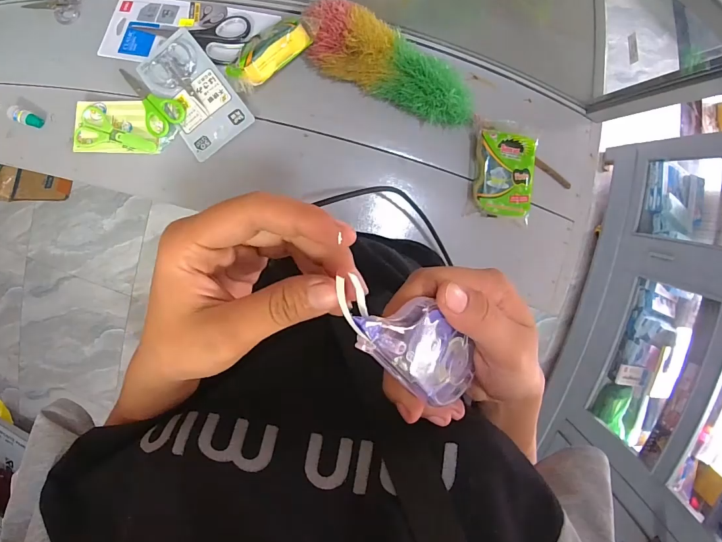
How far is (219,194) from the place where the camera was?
1.613 feet

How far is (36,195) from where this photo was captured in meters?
0.974

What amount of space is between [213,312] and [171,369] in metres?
0.039

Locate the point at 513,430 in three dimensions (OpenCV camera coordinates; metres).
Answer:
(0.113, 0.109, 0.256)

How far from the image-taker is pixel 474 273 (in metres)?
0.189

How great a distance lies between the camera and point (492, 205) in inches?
19.38

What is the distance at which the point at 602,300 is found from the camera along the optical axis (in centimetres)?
124.1

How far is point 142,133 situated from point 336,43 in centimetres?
27.6

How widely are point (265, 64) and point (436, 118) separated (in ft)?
0.692

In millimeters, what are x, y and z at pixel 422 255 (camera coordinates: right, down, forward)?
(76, -18, 490)

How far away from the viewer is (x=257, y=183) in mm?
492

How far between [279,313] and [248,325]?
13mm

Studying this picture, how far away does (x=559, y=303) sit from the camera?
1.843 feet

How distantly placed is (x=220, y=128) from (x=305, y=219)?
0.391m

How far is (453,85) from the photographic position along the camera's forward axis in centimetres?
45.3

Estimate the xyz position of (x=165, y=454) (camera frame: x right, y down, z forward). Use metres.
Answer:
(-0.097, 0.098, 0.178)

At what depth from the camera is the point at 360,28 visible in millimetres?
409

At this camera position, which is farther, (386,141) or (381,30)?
(386,141)

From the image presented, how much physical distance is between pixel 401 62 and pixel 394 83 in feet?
0.093
